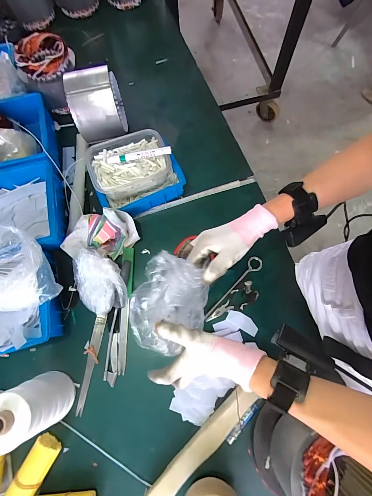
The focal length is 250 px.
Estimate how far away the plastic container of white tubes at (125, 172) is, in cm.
56.3
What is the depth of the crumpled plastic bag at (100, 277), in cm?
54.0
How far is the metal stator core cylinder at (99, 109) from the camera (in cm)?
59.5
